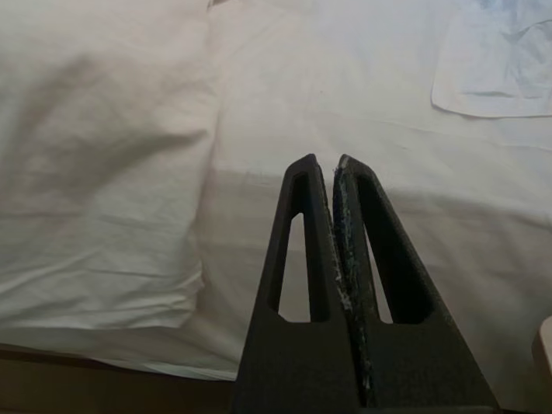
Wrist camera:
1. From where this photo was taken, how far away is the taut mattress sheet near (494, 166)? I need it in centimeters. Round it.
Approx. 35 cm
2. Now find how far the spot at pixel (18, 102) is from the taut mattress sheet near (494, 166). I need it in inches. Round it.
Approx. 13 in
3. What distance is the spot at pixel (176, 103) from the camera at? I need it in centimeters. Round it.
Approx. 38 cm
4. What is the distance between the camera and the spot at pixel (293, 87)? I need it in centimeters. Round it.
Approx. 42 cm
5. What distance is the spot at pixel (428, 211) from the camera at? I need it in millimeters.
Approx. 354 mm
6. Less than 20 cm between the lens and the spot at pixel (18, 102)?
No
